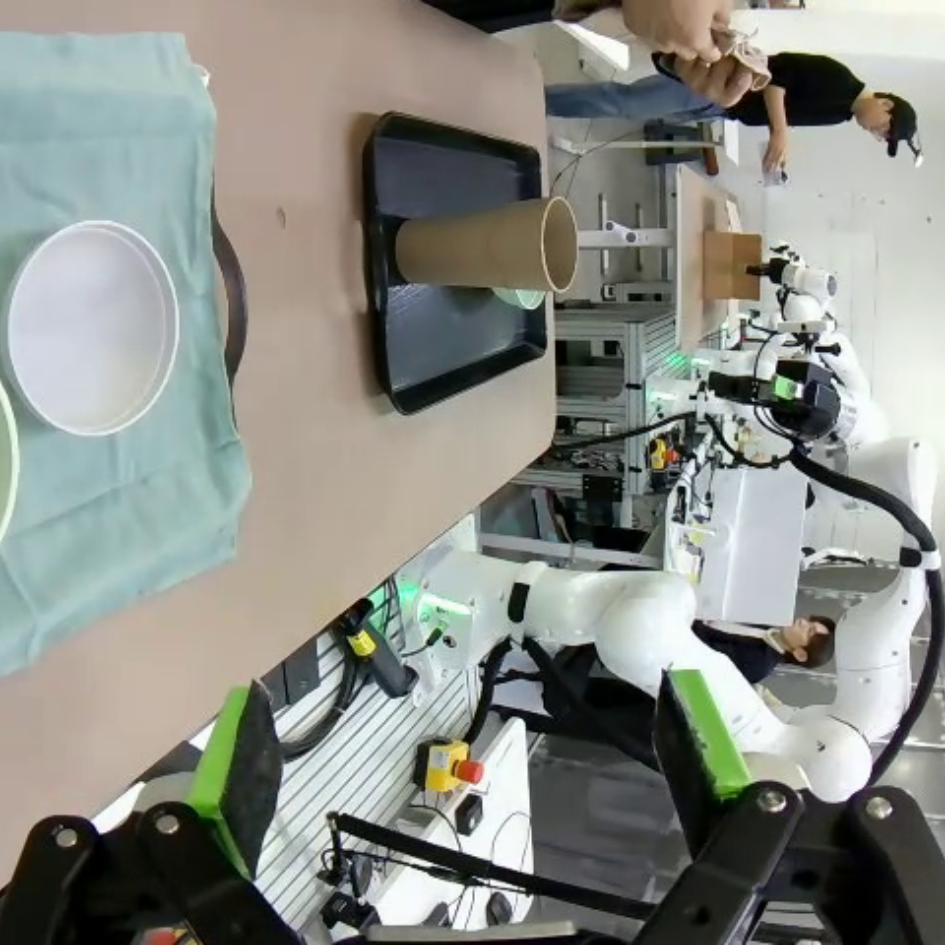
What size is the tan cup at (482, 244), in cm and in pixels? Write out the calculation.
Physical size ≈ 17.1 cm
Edges: (396, 244), (575, 244)
Size in pixels = 575 − 396 = 179 px
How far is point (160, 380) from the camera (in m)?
0.37
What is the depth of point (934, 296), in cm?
471.1
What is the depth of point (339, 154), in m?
0.57
